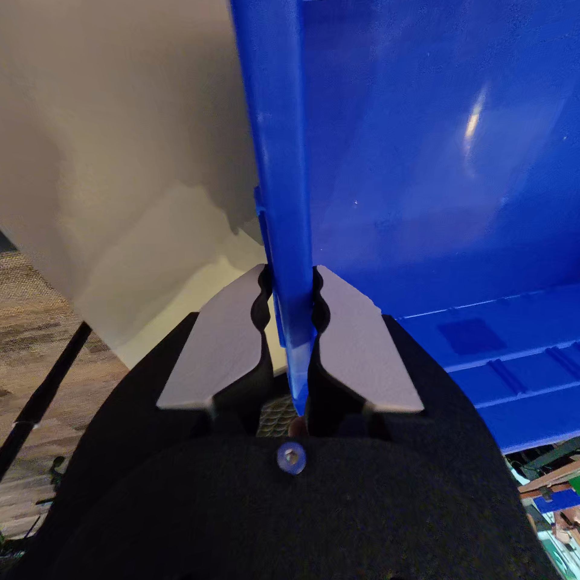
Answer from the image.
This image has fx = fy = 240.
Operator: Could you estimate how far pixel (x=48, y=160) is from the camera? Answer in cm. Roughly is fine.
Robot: Somewhere near 11 cm.
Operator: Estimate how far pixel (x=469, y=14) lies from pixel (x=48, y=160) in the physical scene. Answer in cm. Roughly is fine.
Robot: About 18 cm, straight-line.
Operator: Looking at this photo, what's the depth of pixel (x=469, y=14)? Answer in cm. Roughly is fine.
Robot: Somewhere near 9 cm.
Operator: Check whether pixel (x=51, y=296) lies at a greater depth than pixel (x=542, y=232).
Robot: Yes
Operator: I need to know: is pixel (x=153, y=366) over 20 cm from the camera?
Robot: No
